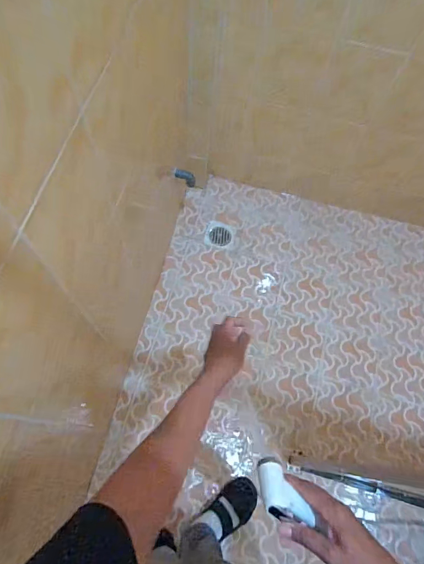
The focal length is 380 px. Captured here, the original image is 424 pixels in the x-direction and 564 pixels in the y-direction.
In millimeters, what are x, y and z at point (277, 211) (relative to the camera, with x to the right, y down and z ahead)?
(265, -288, 1531)

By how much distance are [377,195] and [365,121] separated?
14.13 inches

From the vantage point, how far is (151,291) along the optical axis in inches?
56.81

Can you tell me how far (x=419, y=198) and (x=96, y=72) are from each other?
1.340 meters

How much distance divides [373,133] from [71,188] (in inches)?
42.55

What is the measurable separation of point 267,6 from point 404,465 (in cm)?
142.9

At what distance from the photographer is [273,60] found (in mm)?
1118

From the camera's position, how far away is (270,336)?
134.5 centimetres

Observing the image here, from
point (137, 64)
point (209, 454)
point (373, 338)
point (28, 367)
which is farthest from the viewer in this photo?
point (373, 338)

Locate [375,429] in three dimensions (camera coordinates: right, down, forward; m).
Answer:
(0.542, 0.490, 1.245)

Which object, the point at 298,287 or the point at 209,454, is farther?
the point at 298,287

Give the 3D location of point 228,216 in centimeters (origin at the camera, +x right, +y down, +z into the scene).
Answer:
(6.7, -26.3, 151.5)

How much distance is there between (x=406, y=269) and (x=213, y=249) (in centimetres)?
75.7

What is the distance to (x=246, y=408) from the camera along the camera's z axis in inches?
48.93

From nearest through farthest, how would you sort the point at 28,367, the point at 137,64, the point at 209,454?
the point at 28,367 < the point at 137,64 < the point at 209,454

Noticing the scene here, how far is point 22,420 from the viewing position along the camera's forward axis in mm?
583

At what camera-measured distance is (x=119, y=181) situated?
27.59 inches

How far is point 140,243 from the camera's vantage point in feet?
4.512

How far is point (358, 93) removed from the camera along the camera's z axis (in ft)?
3.683

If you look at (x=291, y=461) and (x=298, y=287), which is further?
(x=298, y=287)

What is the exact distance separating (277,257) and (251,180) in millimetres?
315

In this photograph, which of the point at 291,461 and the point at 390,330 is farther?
the point at 390,330

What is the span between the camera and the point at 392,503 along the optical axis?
1149mm
